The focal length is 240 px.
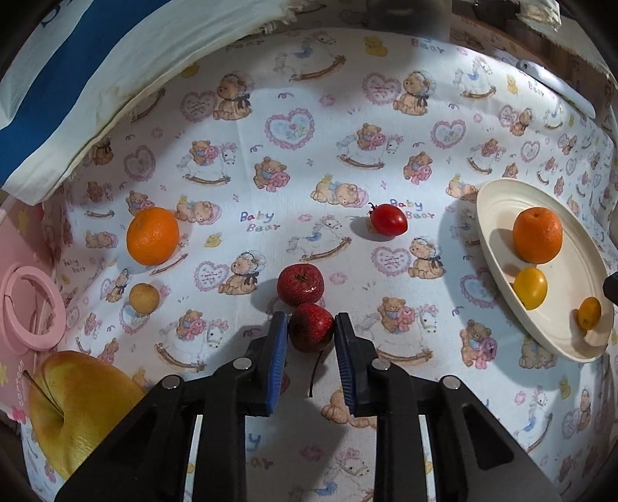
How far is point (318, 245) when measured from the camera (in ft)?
0.567

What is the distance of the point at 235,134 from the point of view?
155 millimetres

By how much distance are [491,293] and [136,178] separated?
11.80 inches

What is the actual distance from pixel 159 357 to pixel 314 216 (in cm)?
16.0

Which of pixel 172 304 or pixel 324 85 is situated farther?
pixel 172 304

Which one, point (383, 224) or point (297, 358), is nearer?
point (297, 358)

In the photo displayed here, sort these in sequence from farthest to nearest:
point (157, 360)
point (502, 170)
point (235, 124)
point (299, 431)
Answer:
point (502, 170)
point (235, 124)
point (157, 360)
point (299, 431)

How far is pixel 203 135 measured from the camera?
0.151m

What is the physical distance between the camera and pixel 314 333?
10.9 centimetres

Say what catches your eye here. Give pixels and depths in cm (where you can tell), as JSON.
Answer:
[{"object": "pink ring", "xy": [31, 305]}, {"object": "cherry tomato", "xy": [388, 219], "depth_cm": 16.1}, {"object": "small dark red fruit", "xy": [311, 330], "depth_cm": 10.9}, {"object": "small brown fruit", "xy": [144, 296], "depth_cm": 13.9}, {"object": "yellow apple", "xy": [77, 406]}]

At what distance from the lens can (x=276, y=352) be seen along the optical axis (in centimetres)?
8.4

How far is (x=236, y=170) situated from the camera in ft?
0.587

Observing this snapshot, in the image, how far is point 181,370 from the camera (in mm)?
120

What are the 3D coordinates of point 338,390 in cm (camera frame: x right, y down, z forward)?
(1.6, 7.0, 11.1)

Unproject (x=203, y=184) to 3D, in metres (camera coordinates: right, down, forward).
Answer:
(-0.090, -0.064, 0.184)

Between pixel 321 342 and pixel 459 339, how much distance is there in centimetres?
8.6

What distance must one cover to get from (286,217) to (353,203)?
58 mm

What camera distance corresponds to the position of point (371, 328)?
0.428 feet
